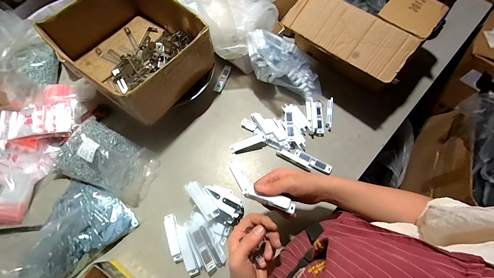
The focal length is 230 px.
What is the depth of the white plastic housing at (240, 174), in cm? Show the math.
Endpoints: (232, 159), (250, 192)
Physical size ≈ 9.5 cm
Size in pixels = √((250 − 232)² + (192 − 159)²) = 38 px
Depth = focal length × physical size / size in pixels = 230 × 9.5 / 38 = 57.5 cm
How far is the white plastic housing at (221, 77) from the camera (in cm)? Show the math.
Endpoints: (229, 66), (216, 92)
Physical size ≈ 8.8 cm
Size in pixels = √((229 − 216)² + (92 − 66)²) = 29 px
Depth = focal length × physical size / size in pixels = 230 × 8.8 / 29 = 69.8 cm
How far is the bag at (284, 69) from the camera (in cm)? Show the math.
Endpoints: (248, 34), (320, 98)
Physical size ≈ 26.1 cm
Size in pixels = √((320 − 248)² + (98 − 34)²) = 96 px
Depth = focal length × physical size / size in pixels = 230 × 26.1 / 96 = 62.5 cm
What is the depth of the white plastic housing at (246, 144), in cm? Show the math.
Endpoints: (230, 150), (264, 136)
Physical size ≈ 9.5 cm
Size in pixels = √((264 − 230)² + (150 − 136)²) = 37 px
Depth = focal length × physical size / size in pixels = 230 × 9.5 / 37 = 59.1 cm
